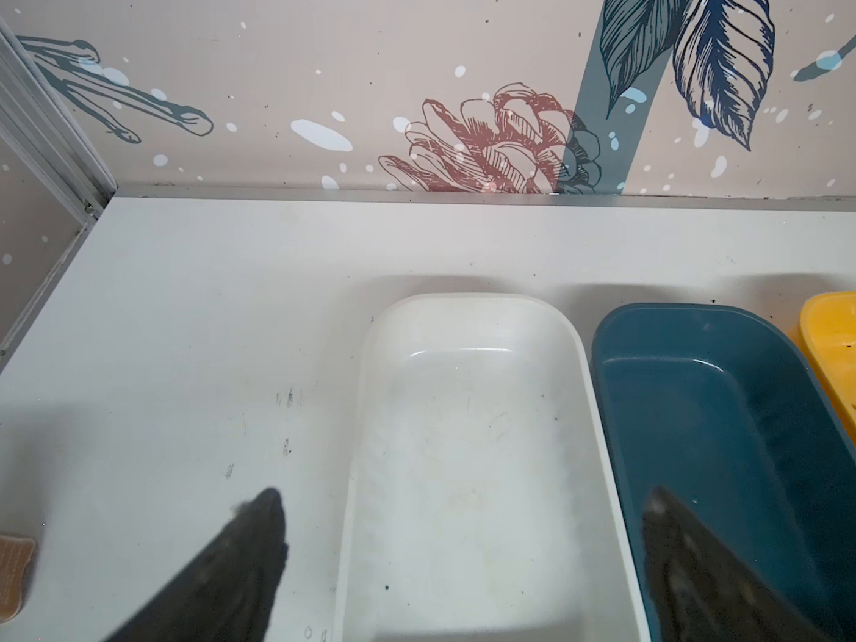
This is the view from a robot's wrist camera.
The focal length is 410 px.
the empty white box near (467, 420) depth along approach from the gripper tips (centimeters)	18.3
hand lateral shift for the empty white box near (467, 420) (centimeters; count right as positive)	0.6
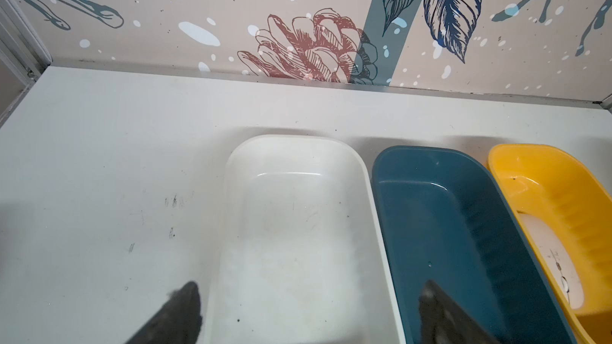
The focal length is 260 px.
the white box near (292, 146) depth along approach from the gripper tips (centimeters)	22.8
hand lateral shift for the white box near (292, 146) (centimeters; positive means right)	-1.9
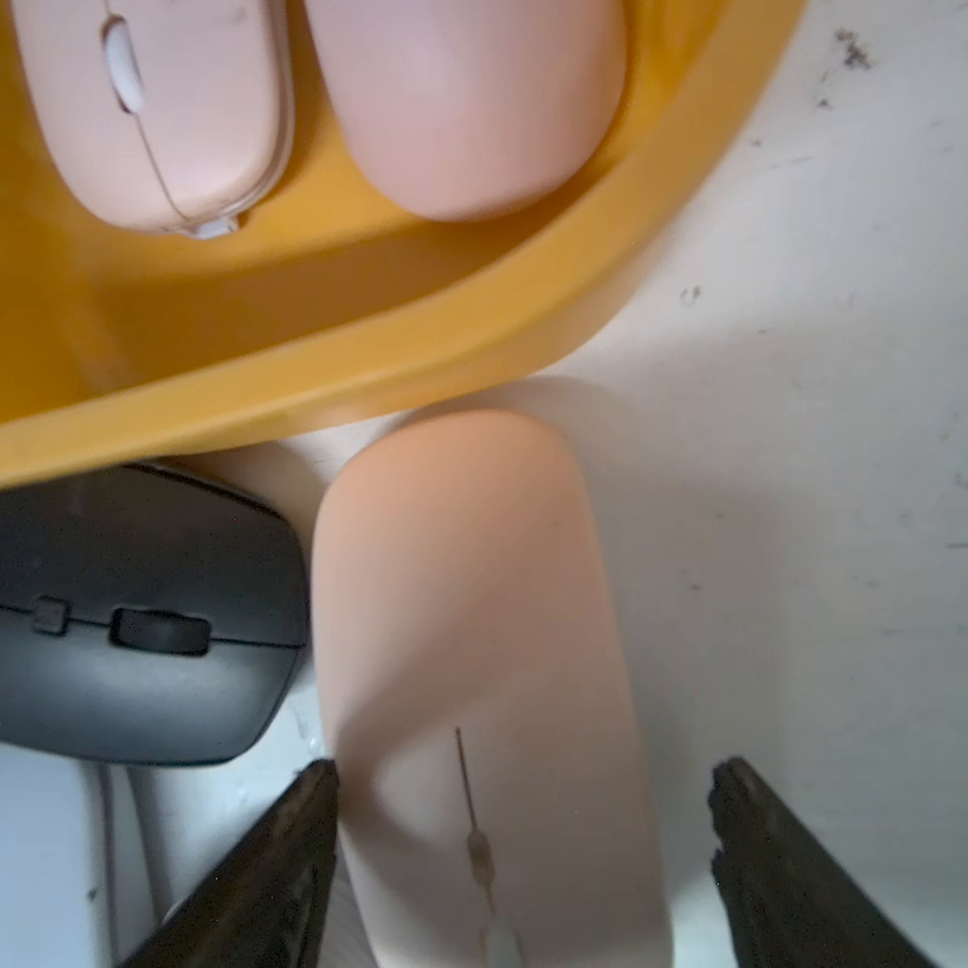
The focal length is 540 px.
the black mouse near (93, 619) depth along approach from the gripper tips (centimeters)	1.6
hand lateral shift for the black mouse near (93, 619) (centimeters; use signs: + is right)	-8.2
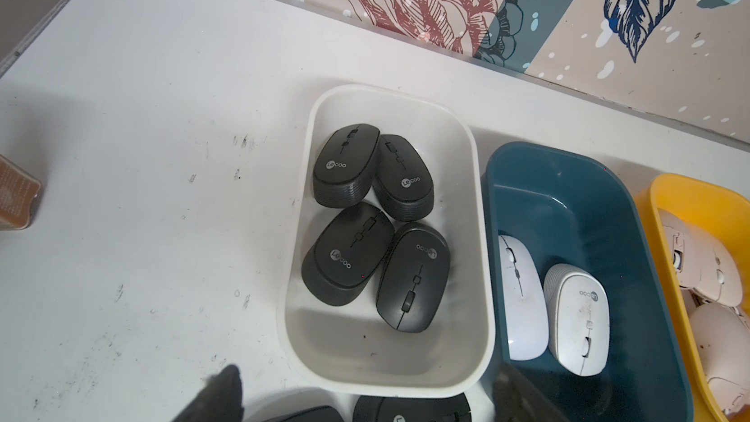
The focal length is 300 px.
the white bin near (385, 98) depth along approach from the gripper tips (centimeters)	25.8
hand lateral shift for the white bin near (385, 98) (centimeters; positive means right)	2.0
